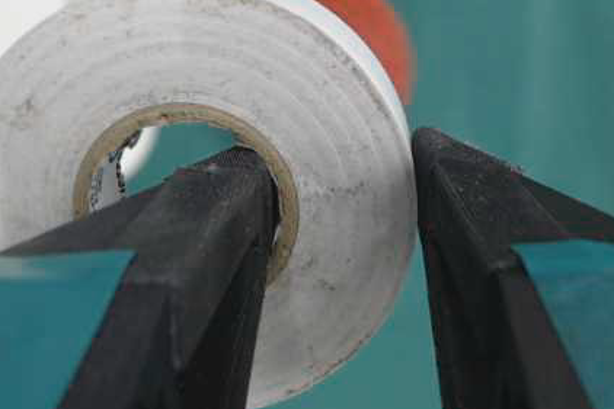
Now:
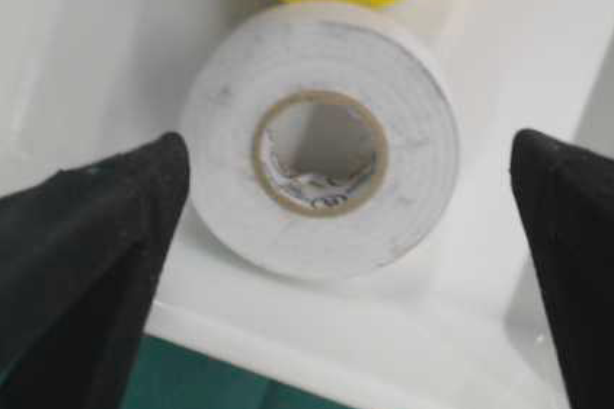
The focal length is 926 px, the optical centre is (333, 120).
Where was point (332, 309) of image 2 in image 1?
out of view
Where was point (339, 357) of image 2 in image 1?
out of view
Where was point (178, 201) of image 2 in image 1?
on the gripper
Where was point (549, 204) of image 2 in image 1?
on the gripper
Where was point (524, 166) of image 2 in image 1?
on the gripper
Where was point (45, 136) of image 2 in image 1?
out of view
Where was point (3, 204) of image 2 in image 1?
on the gripper
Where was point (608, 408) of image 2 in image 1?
on the gripper
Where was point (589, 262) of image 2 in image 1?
on the gripper
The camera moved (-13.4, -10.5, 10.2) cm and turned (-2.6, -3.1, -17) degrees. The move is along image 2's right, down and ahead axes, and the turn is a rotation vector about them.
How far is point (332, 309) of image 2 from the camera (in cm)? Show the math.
In image 1: out of view, so can't triangulate
Depth by eye ≈ 26.7 cm
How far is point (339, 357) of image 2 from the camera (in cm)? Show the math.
In image 1: out of view, so can't triangulate
Depth by eye ≈ 24.5 cm
